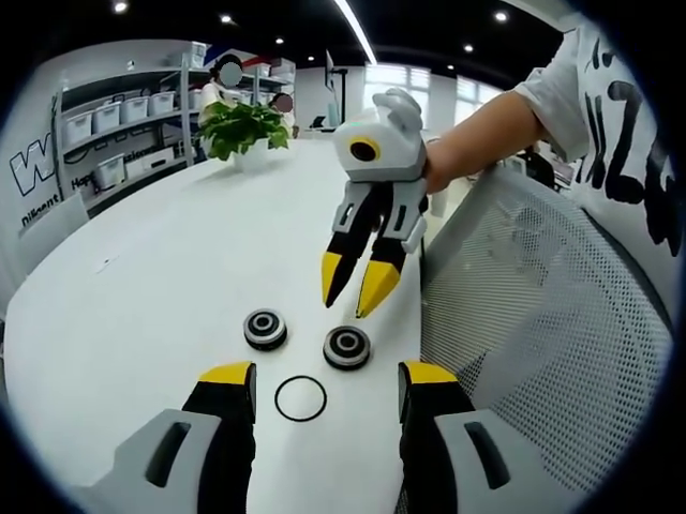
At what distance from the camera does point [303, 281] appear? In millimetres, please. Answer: 285 mm
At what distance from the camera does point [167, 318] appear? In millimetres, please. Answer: 214 mm
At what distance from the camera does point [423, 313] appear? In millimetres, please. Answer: 291 mm
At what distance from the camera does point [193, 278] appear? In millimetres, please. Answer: 275 mm
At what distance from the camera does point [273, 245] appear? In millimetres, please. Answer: 349 mm
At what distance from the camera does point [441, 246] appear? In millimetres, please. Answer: 319 mm
